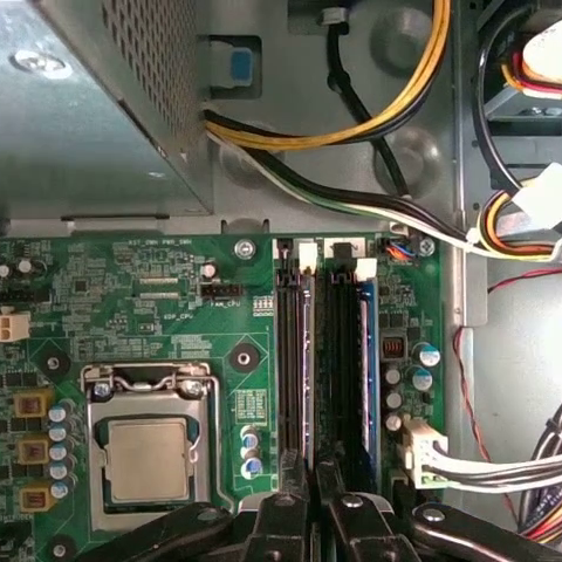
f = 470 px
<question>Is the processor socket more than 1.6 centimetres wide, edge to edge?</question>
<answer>Yep.</answer>
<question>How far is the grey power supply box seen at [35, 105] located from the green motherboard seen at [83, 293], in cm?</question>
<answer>12.4</answer>
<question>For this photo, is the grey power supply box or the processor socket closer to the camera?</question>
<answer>grey power supply box</answer>
